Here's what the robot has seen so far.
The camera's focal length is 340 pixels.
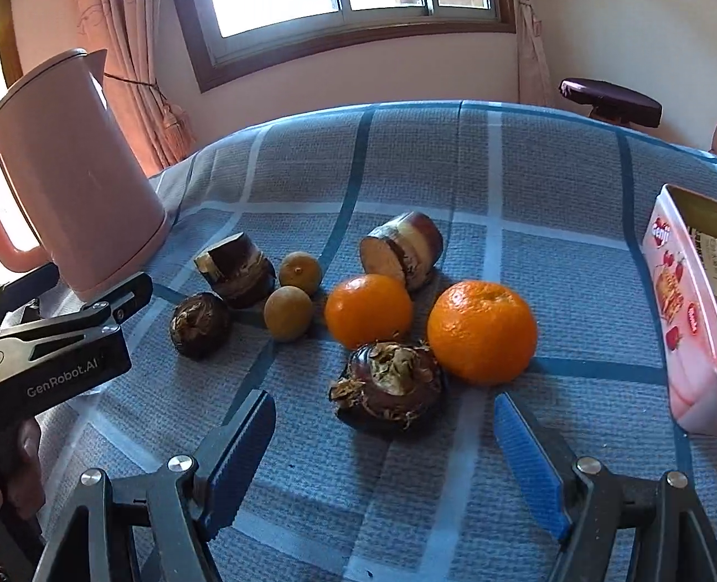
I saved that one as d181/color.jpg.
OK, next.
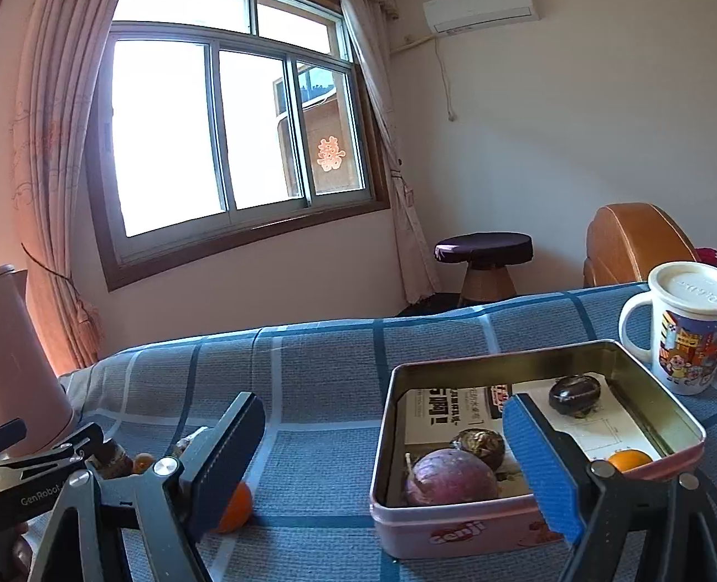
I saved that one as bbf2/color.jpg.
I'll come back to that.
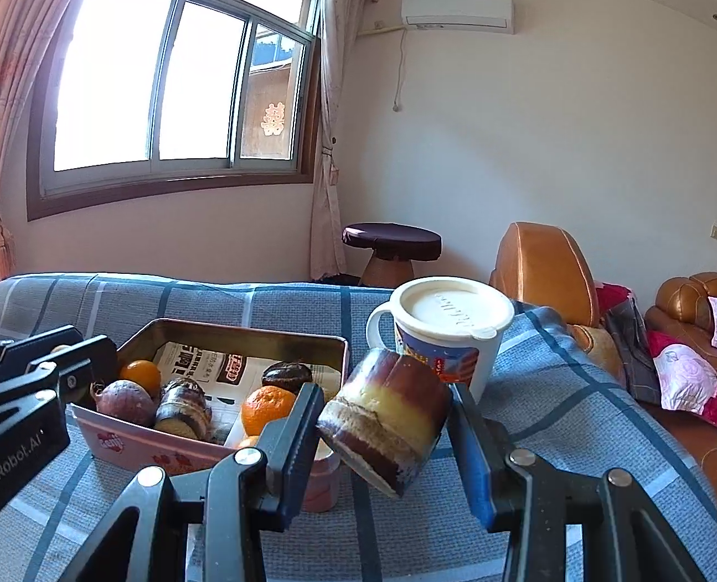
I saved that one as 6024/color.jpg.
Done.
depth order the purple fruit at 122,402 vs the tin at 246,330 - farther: the tin
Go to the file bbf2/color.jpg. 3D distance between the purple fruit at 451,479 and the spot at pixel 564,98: 248.5 cm
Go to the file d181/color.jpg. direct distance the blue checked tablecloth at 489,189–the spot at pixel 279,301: 16.3 cm
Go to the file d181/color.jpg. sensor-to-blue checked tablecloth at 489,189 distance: 22.2 cm
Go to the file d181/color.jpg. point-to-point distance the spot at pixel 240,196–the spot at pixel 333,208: 10.2 cm
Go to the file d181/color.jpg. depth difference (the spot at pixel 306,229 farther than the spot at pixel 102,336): 14.6 cm
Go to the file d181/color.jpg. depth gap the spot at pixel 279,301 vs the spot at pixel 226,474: 9.8 cm
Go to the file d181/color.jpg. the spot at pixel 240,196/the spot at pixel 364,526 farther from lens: the spot at pixel 240,196
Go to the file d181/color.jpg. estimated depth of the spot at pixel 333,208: 24.9 cm
